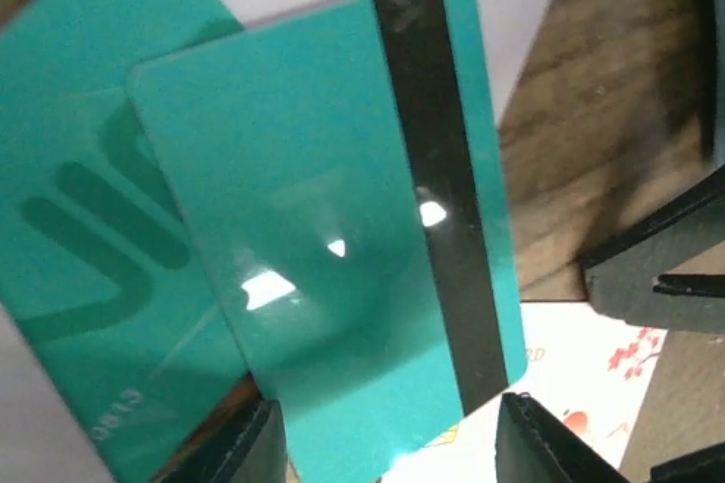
TCP to the white VIP card located at (592,361) along tool axis	1.7 in
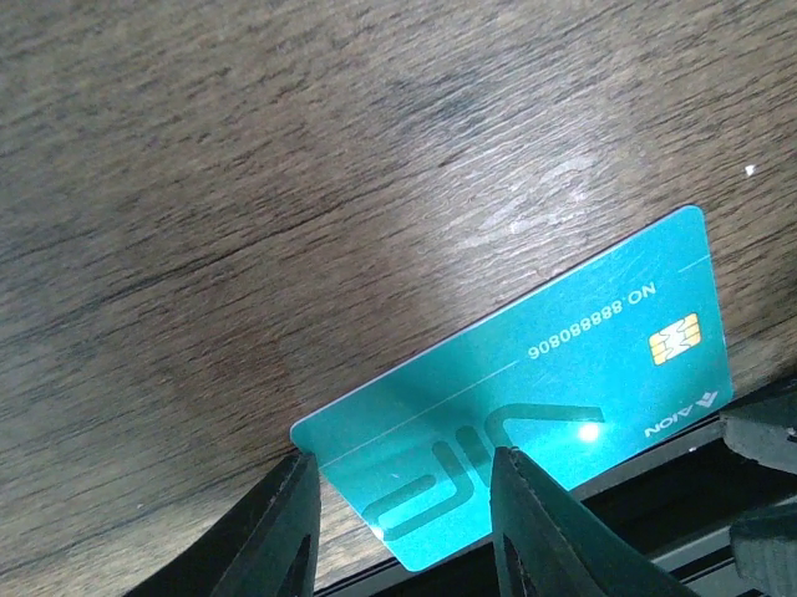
TCP to the teal credit card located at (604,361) along tool axis	0.5 in
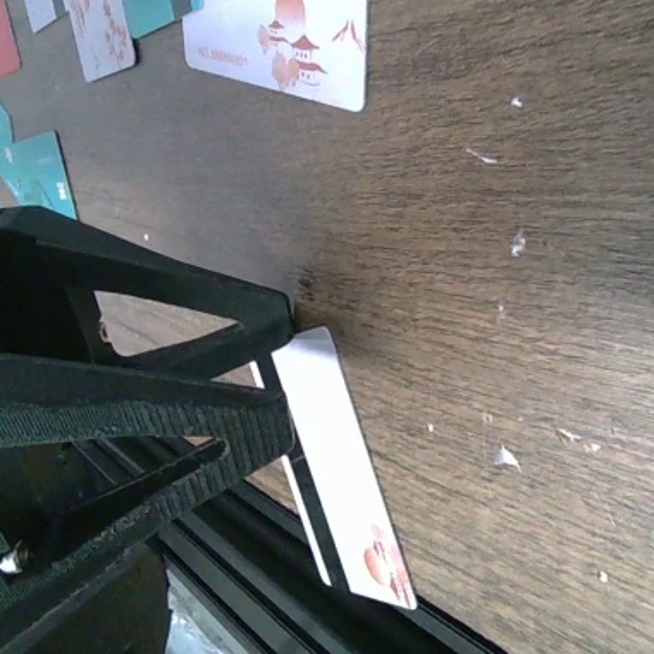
TCP to the white VIP card located at (281,21) along tool axis	4.2 in
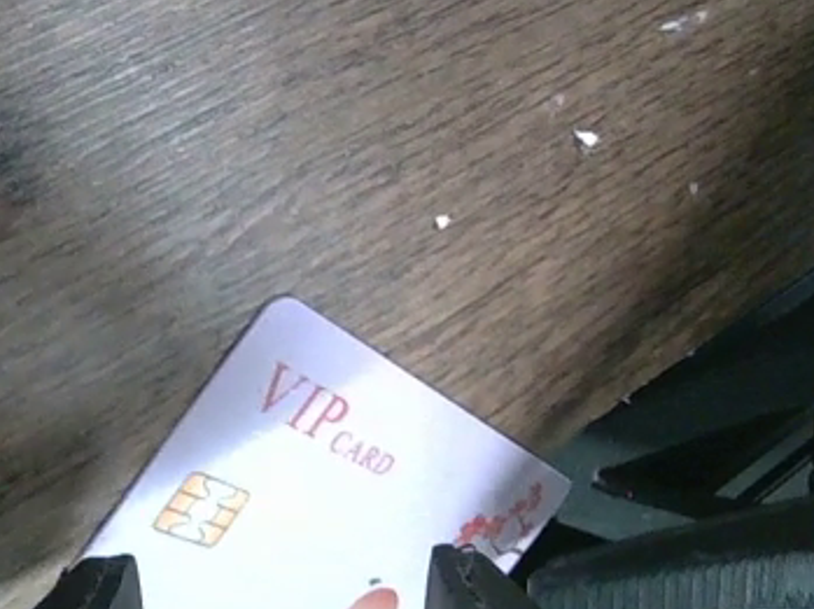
TCP to the pale pocketed card along tool axis	1.0 in
